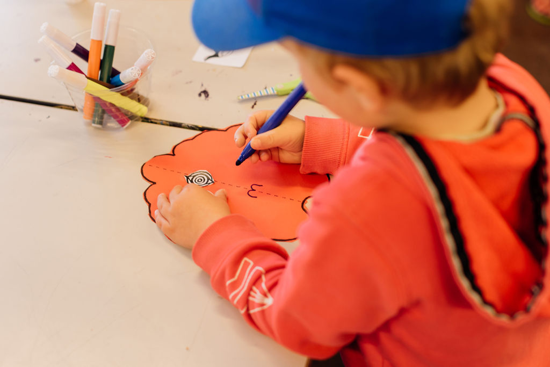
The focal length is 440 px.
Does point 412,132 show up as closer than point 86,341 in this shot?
Yes

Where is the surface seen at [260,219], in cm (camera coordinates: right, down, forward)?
(-2, 5, 61)

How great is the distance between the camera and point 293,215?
0.62m

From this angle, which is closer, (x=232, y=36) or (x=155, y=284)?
(x=232, y=36)

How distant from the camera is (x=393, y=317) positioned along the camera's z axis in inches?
17.9

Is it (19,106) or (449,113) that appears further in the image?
(19,106)

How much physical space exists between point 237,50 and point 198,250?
25cm

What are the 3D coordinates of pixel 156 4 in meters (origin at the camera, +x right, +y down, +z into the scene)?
(-0.25, -0.37, 0.92)

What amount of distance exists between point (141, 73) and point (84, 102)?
0.11 metres

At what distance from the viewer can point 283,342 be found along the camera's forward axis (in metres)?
0.46

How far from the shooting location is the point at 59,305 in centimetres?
53

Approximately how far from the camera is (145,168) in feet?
2.19

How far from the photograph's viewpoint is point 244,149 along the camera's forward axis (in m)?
0.66

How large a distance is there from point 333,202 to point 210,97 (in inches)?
18.0

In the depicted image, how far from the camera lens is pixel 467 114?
15.1 inches

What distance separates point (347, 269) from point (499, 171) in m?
0.15

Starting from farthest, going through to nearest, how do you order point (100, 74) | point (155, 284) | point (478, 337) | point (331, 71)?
point (100, 74) → point (155, 284) → point (478, 337) → point (331, 71)

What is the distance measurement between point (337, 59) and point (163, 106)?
1.60 feet

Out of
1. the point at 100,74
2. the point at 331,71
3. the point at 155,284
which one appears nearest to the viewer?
the point at 331,71

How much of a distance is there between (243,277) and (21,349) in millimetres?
264

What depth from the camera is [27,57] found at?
821mm

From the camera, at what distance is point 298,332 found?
17.8 inches

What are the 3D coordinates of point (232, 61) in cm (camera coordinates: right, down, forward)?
(-8, -23, 81)
